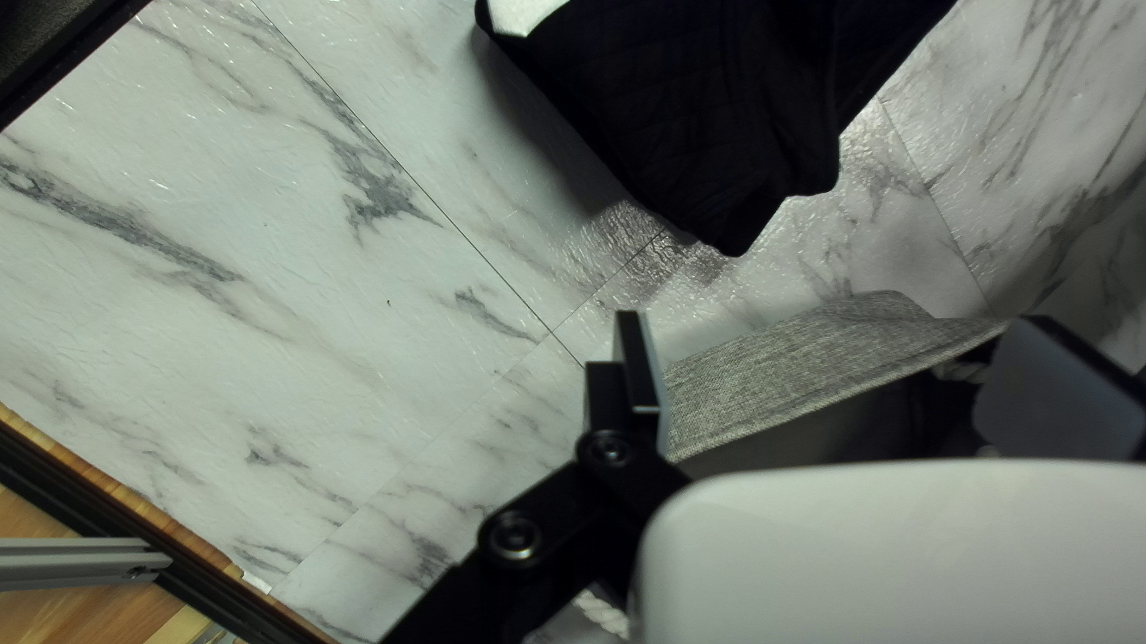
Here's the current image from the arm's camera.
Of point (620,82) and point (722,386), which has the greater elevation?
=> Point (620,82) is higher.
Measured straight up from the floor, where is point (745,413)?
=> It's 91 mm up.
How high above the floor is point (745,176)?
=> Its height is 110 mm.
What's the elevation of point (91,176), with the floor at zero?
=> Its height is 0 mm.
